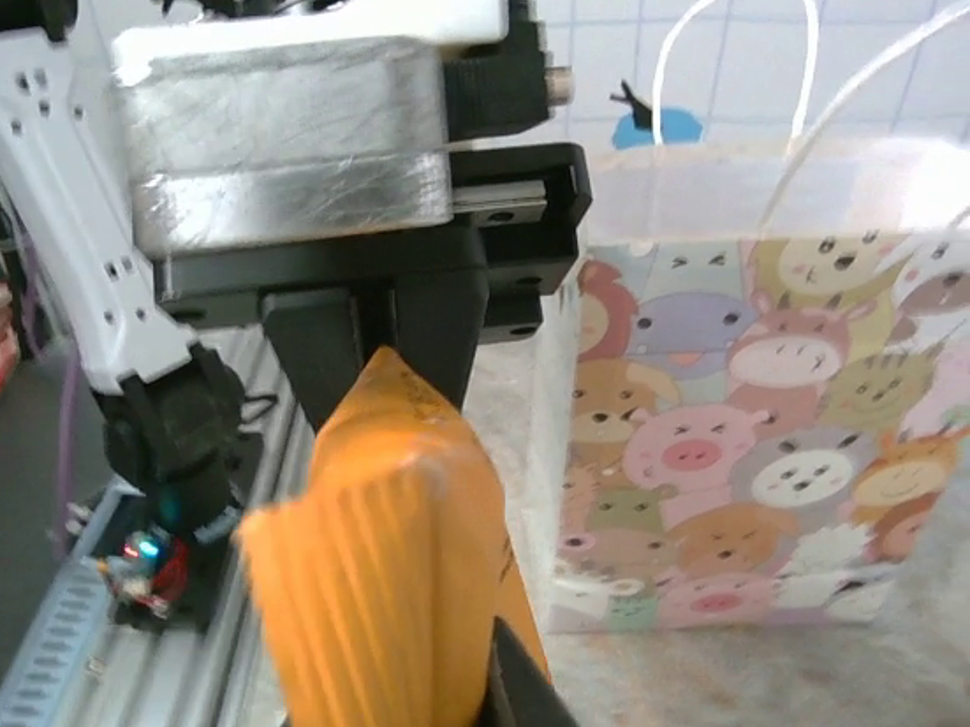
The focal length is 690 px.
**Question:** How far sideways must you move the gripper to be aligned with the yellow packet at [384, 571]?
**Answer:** left by 0.4 cm

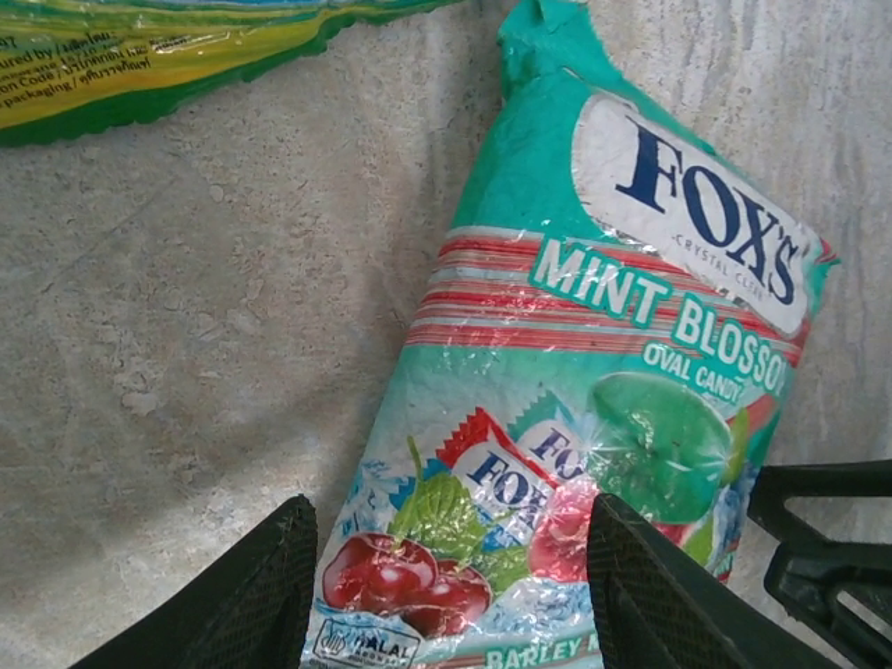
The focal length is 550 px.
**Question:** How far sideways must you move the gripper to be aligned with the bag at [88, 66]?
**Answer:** left by 5.3 cm

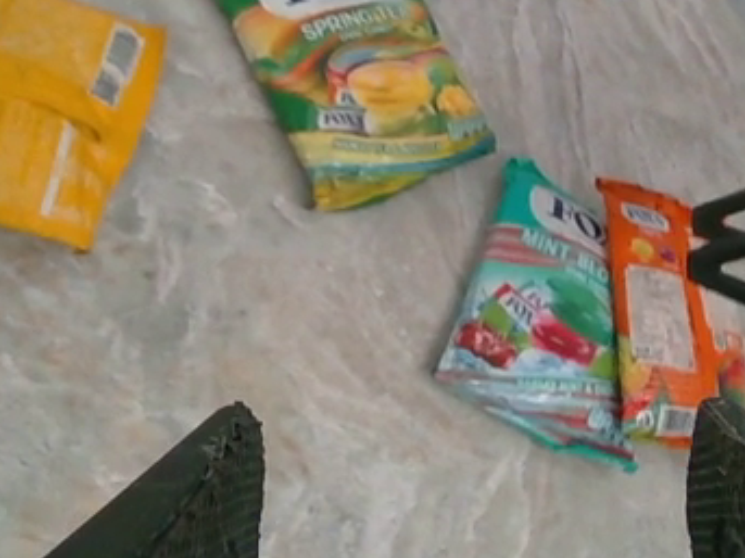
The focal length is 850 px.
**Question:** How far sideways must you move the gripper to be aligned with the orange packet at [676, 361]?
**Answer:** right by 12.1 cm

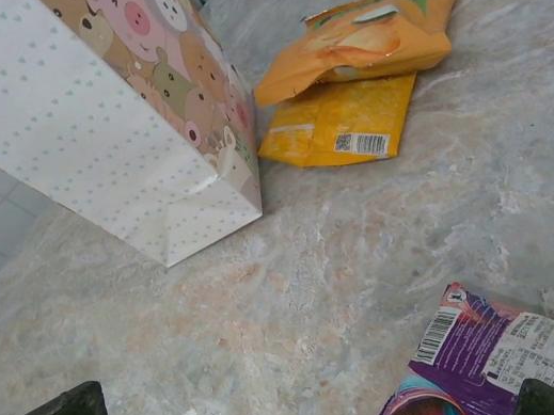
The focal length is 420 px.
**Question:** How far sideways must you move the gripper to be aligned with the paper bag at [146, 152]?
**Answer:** left by 10.9 cm

